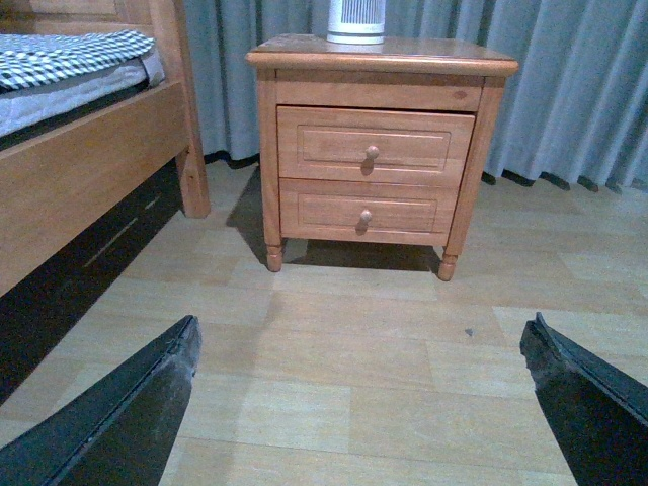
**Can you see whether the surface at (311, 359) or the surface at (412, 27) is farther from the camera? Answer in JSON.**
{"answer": "surface at (412, 27)"}

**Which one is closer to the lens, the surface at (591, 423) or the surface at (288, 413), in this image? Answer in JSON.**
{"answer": "surface at (591, 423)"}

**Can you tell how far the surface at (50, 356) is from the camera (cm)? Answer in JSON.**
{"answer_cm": 70.4}

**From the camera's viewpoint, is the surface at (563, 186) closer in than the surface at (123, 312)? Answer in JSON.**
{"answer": false}

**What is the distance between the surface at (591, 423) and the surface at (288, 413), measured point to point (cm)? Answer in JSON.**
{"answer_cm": 60.9}

